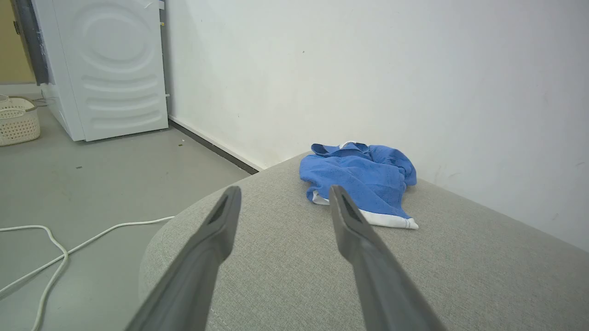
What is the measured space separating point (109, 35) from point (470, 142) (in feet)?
4.682

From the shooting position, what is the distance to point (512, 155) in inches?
20.32

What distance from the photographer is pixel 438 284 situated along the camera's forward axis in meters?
0.251

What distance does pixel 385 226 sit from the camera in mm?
323

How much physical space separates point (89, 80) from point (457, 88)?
1.411 m

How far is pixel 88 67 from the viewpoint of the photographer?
0.980m

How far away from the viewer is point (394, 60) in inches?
24.12

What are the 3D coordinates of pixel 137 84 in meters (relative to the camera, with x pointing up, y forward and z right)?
(0.391, 1.164, -0.801)

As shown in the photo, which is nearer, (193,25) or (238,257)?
(238,257)

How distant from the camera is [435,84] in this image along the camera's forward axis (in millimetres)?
573

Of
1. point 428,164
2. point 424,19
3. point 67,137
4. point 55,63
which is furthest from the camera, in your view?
point 67,137

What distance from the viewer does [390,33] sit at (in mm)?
599

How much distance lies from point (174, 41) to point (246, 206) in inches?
48.50

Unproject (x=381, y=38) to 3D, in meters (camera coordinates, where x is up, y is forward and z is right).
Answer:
(0.331, 0.616, 0.240)

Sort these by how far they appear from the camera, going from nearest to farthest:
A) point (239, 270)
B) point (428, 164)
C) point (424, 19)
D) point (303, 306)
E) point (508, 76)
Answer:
point (303, 306), point (239, 270), point (508, 76), point (424, 19), point (428, 164)

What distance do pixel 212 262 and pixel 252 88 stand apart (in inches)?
37.75

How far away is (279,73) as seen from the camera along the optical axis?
856mm

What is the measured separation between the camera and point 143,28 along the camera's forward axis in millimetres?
1072

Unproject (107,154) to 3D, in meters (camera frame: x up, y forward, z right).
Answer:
(0.031, 1.137, -0.939)

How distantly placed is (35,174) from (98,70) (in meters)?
0.519

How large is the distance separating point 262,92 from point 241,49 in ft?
0.641

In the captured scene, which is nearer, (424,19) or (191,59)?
(424,19)

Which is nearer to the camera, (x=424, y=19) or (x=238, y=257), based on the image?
(x=238, y=257)
